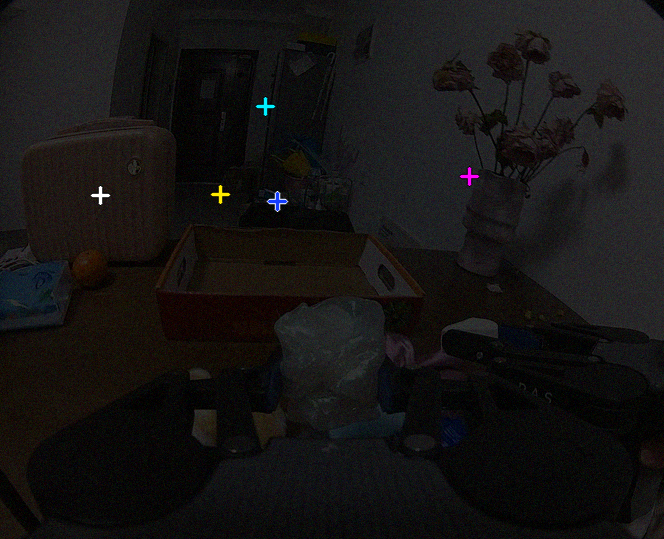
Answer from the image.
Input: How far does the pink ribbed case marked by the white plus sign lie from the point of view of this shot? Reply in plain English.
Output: The photo places the pink ribbed case marked by the white plus sign at a depth of 393 mm.
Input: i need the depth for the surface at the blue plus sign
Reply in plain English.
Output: The camera depth at the surface at the blue plus sign is 2856 mm.
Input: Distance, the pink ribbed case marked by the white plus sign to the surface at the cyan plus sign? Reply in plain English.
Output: Going straight from the pink ribbed case marked by the white plus sign to the surface at the cyan plus sign covers 4498 mm.
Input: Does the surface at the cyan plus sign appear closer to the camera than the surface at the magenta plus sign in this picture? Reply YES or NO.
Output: NO.
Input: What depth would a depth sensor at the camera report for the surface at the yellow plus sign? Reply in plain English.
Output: The distance from the camera to the surface at the yellow plus sign is 3918 mm.
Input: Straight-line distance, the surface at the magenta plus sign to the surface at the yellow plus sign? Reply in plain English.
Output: The distance separating the surface at the magenta plus sign and the surface at the yellow plus sign is roughly 3600 mm.
